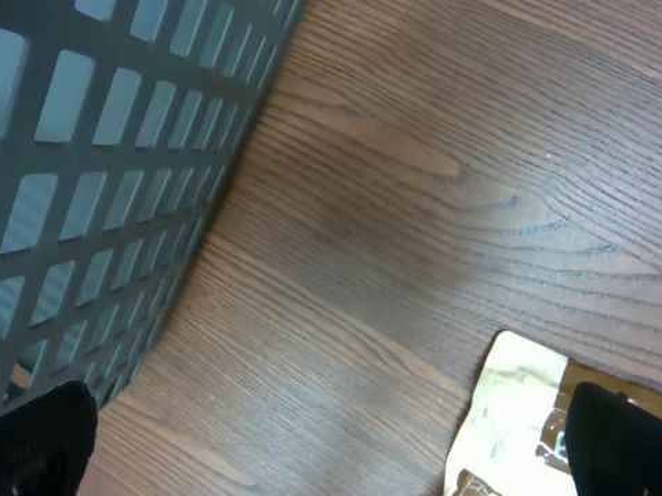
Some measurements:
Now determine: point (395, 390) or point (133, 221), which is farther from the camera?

point (395, 390)

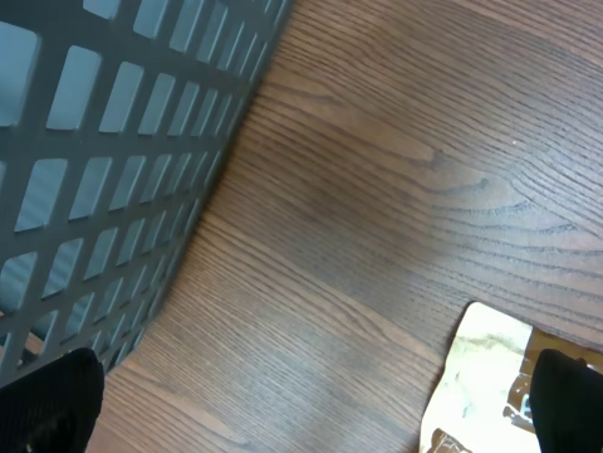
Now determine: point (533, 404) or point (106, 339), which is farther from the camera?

point (106, 339)

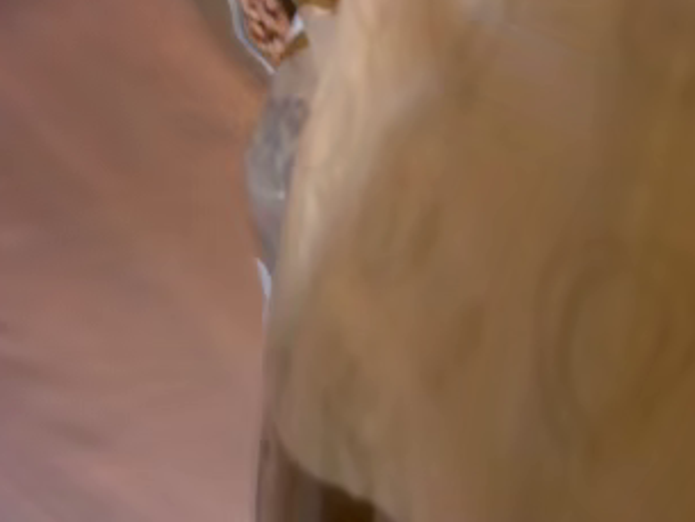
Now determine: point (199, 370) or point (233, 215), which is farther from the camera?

point (233, 215)

